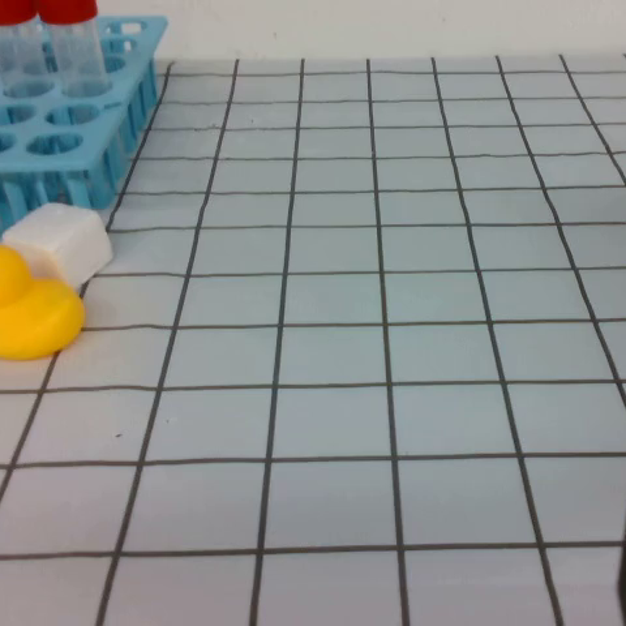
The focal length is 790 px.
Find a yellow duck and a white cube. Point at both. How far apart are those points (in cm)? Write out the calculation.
Yellow duck: pixel (24, 316), depth ≈ 32.0 cm
White cube: pixel (61, 240), depth ≈ 34.9 cm
Offset across the image ≈ 3.4 cm
Depth offset = 34.9 - 32.0 = 2.9 cm
Straight-line distance = √(offset across the image² + depth offset²) = √(3.4² + 2.9²) = 4.5 cm
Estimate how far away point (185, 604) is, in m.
0.25
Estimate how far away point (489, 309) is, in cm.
36.0
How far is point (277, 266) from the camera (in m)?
0.38
